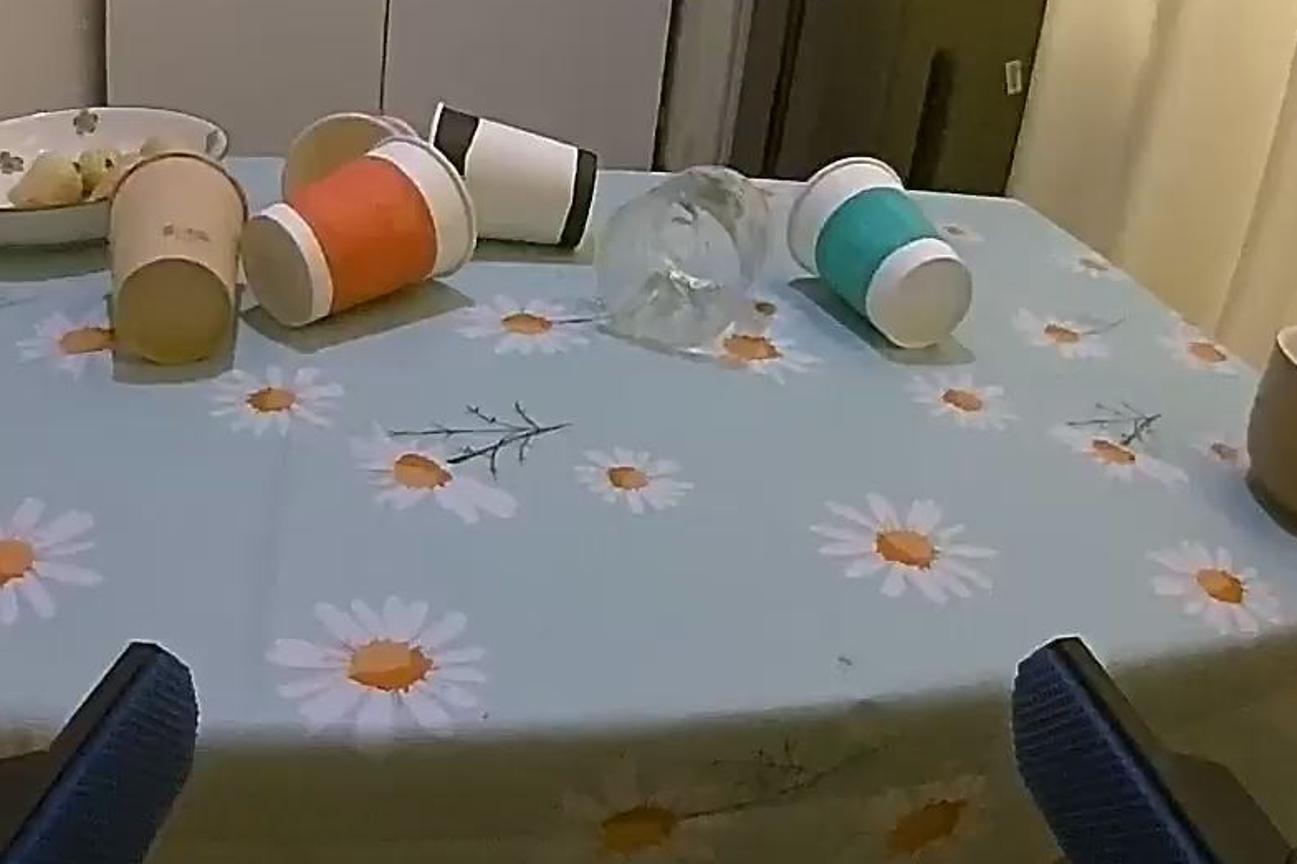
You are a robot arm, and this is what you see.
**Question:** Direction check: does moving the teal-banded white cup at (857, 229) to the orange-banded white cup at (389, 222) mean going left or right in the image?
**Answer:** Left.

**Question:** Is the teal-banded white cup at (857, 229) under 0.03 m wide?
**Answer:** No.

